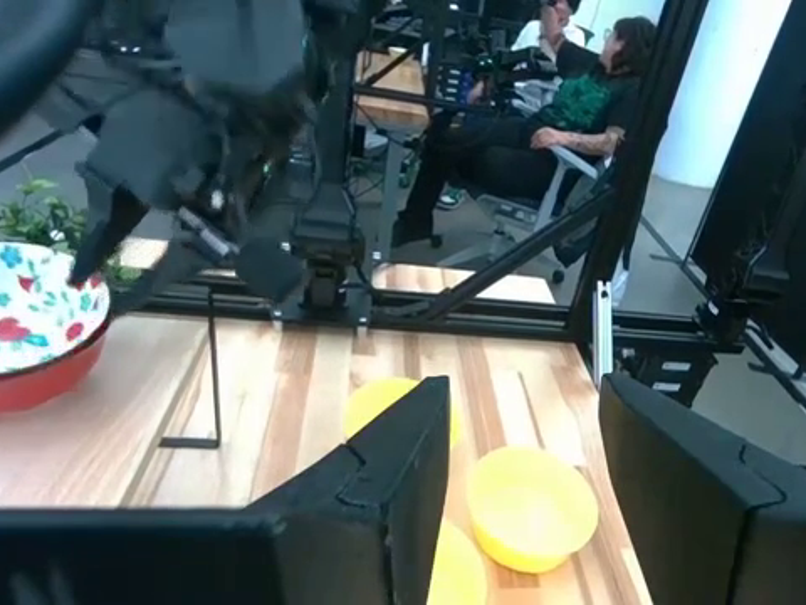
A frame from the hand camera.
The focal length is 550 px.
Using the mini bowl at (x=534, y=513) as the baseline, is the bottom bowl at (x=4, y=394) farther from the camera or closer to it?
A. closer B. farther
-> A
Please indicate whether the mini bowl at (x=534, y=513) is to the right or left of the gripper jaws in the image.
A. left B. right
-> B
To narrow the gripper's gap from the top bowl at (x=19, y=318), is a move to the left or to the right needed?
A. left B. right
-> A
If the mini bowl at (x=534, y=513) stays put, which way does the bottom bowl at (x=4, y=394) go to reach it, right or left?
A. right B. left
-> A
